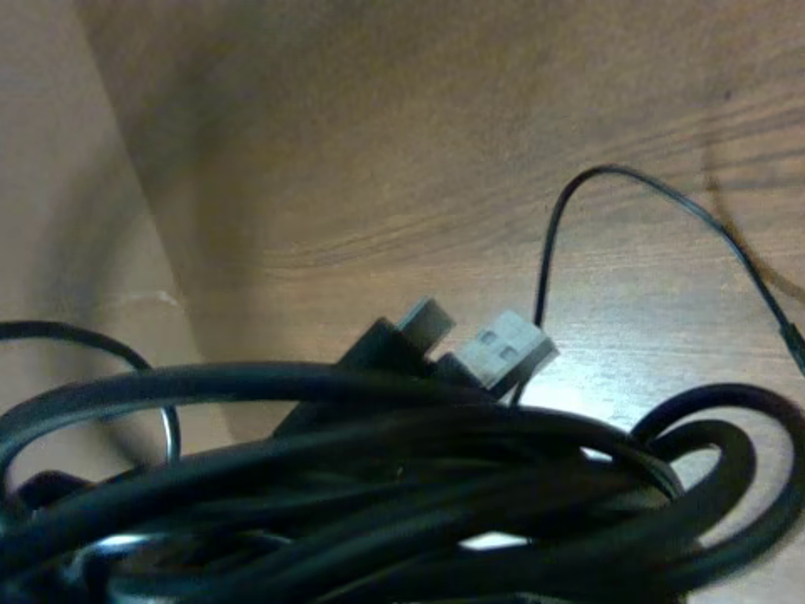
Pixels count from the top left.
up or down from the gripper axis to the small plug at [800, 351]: down
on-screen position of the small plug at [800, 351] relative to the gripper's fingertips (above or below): above
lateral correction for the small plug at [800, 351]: right: 13.2 cm
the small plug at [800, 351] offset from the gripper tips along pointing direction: 12.0 cm
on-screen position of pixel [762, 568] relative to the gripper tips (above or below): below
